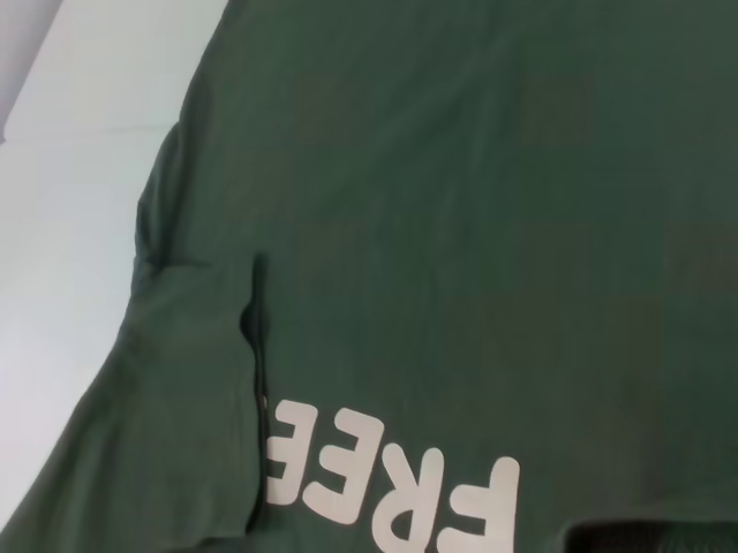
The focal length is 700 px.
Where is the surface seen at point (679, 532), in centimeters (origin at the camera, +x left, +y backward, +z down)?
(-11.2, -25.9, 9.4)

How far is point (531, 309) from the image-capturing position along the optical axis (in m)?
0.328

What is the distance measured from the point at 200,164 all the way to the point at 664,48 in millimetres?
321

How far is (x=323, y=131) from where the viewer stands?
1.503 ft

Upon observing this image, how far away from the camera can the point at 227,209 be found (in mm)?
480

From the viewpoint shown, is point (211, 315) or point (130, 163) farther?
point (130, 163)

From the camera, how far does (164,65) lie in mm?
609

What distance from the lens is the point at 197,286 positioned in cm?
46.3

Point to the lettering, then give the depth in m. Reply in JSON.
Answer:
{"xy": [429, 490], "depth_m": 0.320}

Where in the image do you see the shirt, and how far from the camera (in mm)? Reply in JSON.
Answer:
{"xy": [460, 230], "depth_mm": 368}

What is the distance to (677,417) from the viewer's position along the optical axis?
275 mm

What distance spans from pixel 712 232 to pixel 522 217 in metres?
0.087

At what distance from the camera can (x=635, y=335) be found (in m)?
0.297

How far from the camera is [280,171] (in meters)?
0.466

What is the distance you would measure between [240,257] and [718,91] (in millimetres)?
286

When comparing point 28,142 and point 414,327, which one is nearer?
point 414,327

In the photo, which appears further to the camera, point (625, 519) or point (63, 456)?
point (63, 456)

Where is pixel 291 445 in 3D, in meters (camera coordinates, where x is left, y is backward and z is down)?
(0.045, -0.372, 0.088)

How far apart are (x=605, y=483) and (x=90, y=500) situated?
303mm
